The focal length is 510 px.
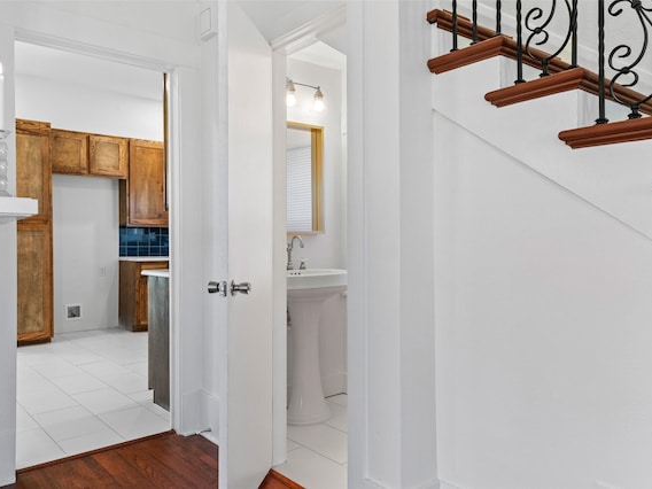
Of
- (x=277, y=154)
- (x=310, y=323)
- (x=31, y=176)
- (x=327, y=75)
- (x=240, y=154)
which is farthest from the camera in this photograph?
(x=31, y=176)

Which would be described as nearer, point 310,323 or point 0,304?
point 0,304

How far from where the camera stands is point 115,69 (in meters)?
5.18

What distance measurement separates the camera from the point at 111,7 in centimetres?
275

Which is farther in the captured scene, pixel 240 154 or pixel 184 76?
pixel 184 76

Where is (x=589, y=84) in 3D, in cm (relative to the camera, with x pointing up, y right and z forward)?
(48, 79, 155)

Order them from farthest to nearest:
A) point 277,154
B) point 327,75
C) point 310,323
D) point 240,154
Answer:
point 327,75 → point 310,323 → point 277,154 → point 240,154

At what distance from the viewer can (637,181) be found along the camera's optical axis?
4.56 ft

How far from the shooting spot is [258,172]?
232 cm

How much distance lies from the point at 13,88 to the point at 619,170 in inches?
102

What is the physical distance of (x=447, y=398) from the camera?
6.20 feet

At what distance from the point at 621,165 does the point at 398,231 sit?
0.69 m

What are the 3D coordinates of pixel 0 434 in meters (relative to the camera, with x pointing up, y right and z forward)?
(-0.88, -1.50, 2.35)

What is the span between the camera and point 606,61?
89.1 inches

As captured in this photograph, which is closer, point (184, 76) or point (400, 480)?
point (400, 480)

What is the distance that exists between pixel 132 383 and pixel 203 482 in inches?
71.6

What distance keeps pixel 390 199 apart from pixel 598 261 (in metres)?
0.69

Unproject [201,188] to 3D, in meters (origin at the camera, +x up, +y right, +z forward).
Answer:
(0.33, -0.74, 3.04)

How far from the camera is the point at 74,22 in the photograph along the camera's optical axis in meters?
2.61

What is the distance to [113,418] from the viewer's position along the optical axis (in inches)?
127

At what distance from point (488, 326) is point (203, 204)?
1885mm

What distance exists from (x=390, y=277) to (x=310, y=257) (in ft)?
6.41

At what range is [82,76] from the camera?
5.47 m
